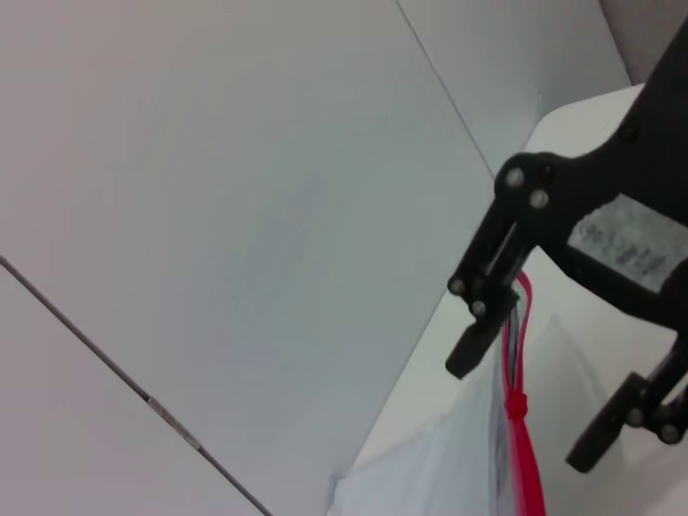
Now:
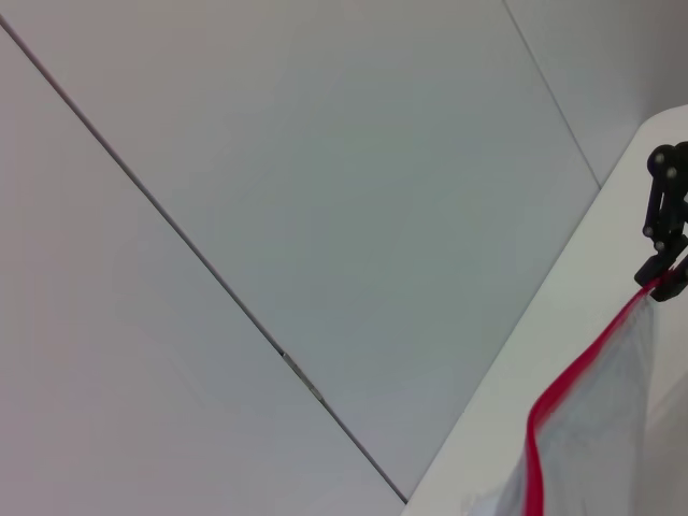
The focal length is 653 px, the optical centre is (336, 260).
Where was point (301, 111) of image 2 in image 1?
[159, 111]
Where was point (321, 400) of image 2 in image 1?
[199, 448]
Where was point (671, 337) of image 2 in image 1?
[578, 348]
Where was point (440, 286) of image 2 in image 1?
[335, 304]
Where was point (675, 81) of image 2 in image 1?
[571, 74]
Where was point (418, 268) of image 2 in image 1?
[310, 285]
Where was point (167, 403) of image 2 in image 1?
out of view
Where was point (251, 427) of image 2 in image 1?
[110, 492]
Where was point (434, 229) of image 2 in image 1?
[326, 241]
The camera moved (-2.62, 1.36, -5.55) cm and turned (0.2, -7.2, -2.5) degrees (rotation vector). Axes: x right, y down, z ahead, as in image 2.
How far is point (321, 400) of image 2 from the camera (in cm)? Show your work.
Same point in image 1: (199, 448)
Lens distortion: small
Without the rotation = (199, 448) rotated by (-0.2, 7.2, 2.5) degrees = (275, 443)
Shift in x = 275 - 321 = -46 px
Pixels from centre = 275 - 336 = -61 px
Depth = (focal length * move right - pixels from centre * move ahead) / shift = (653 * (-2.62) - (-61) * (-5.55)) / (-46) = (-1710.86 - 338.55) / (-46) = -2049.41 / (-46) = 44.6 cm
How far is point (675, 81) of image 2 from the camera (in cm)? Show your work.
Same point in image 1: (571, 74)
Lens distortion: small
Without the rotation = (571, 74) rotated by (-0.2, 7.2, 2.5) degrees = (677, 79)
Shift in x = 677 - 675 = 2 px, too small to triangulate
Depth: about 74.3 cm
